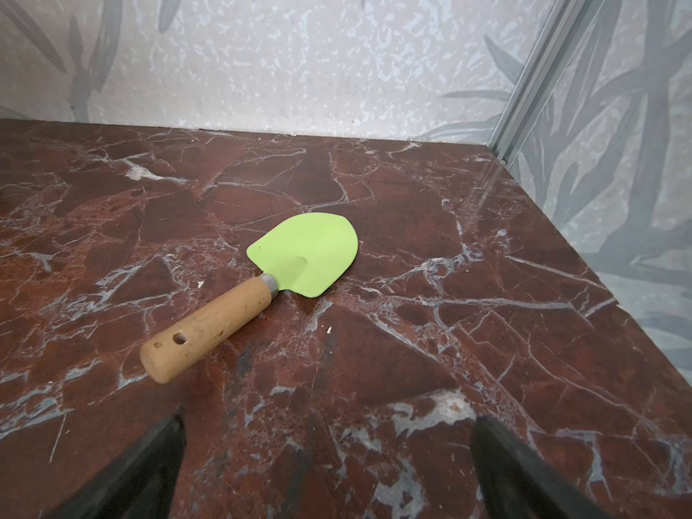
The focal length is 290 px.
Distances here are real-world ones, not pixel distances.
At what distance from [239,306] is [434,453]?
0.137 m

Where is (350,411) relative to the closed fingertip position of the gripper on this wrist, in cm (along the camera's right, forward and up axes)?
(1.0, 7.9, -3.2)

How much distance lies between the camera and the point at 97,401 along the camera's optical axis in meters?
0.153

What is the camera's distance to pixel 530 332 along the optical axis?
0.230 metres

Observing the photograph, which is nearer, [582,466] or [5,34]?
[582,466]

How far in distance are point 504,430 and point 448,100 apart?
0.440 m

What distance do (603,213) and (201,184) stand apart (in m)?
0.433

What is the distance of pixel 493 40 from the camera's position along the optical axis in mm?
390

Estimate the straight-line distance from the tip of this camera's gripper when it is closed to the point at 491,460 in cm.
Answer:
5.0

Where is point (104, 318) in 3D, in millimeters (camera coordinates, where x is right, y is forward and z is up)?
(-164, 184, -37)

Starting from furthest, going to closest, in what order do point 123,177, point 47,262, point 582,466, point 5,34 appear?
point 5,34, point 123,177, point 47,262, point 582,466

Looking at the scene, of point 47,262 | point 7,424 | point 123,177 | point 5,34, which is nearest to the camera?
point 7,424

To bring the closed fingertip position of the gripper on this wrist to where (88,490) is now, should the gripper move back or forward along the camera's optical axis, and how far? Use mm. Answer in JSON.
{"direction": "back", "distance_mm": 33}

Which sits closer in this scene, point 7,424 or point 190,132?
point 7,424

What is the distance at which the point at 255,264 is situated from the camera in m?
0.235

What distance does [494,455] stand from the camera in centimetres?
8.4

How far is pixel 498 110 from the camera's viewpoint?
0.447 metres

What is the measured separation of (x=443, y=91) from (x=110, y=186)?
423 mm

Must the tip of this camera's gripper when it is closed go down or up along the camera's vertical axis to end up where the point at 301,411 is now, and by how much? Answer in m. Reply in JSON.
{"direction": "down", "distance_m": 0.031}

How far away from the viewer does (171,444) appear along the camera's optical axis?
3.25 inches

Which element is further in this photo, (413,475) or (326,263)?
(326,263)

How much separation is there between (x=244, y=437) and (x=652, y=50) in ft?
1.526

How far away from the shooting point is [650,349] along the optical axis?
0.775 feet

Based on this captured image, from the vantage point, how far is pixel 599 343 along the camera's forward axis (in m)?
0.233

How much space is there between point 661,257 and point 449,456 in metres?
0.282

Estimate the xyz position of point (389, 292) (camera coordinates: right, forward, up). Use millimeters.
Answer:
(33, 236, -25)

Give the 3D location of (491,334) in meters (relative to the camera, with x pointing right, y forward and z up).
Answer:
(0.105, 0.223, -0.052)
